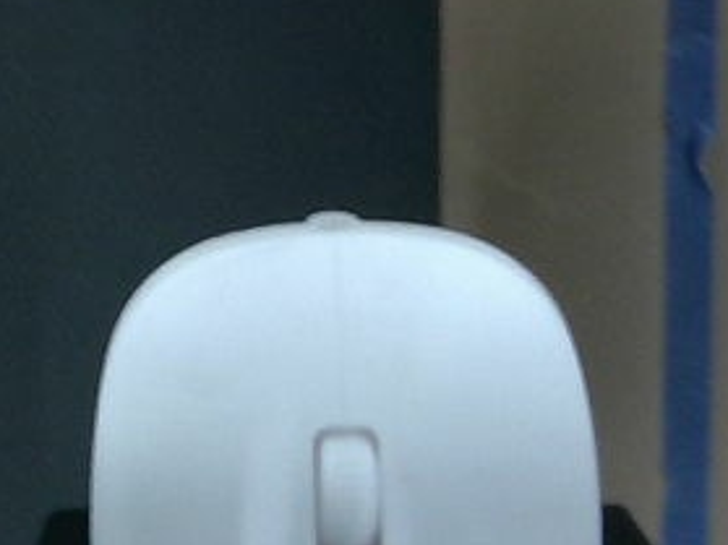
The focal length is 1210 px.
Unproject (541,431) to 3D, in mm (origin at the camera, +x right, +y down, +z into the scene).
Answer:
(20, 18, 141)

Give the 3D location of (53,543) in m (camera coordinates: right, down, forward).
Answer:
(-0.037, 0.032, 0.146)

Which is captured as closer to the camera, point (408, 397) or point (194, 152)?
point (408, 397)

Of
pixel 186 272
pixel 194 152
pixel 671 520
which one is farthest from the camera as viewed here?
pixel 671 520

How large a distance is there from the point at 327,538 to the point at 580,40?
0.14m

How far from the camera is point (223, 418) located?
136mm

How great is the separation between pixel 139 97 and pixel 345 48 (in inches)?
1.65

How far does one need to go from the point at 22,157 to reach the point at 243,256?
0.363 feet

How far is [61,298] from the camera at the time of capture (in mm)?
237

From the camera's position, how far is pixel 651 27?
240 mm

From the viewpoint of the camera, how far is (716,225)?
0.25 m

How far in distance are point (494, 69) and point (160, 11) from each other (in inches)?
2.63

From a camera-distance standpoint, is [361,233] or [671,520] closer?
[361,233]

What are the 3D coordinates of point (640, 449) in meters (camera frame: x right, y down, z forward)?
(0.056, 0.035, 0.257)

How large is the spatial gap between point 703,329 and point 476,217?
5.1 centimetres

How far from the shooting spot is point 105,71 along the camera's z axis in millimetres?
230

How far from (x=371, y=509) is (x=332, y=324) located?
0.02 m

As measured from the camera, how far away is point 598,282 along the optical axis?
24.9 centimetres

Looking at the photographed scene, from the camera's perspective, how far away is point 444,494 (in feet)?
0.46

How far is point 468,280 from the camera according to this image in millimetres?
140

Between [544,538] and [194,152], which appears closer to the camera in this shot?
[544,538]

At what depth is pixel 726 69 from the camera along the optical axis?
242 mm

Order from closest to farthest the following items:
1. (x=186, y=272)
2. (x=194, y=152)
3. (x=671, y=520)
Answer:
(x=186, y=272) → (x=194, y=152) → (x=671, y=520)
